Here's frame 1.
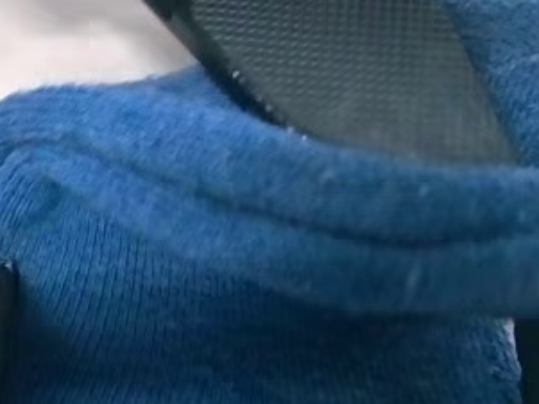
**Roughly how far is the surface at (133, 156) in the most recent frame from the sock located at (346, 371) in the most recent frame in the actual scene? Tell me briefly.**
3.9 cm or so.

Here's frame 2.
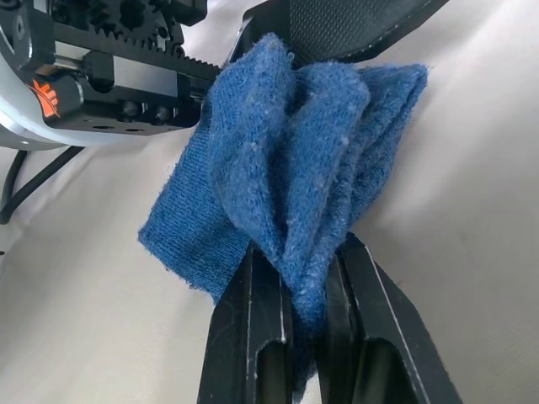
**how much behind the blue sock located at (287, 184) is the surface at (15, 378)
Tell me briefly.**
Approximately 9.7 cm.

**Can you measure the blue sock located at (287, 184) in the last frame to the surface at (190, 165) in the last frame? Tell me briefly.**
About 4.0 cm.

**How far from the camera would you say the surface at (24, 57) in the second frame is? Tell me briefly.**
I'd estimate 8.5 cm.

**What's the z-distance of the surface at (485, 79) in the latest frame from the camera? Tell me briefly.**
Roughly 9.7 cm.

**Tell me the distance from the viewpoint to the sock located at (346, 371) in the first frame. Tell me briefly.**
Approximately 9.3 cm.

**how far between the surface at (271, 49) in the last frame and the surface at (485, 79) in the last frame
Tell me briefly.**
~6.7 cm

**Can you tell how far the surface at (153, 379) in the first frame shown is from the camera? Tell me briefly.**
That's 9.2 cm.

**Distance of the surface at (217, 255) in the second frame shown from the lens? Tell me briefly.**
Roughly 9.7 cm from the viewpoint.

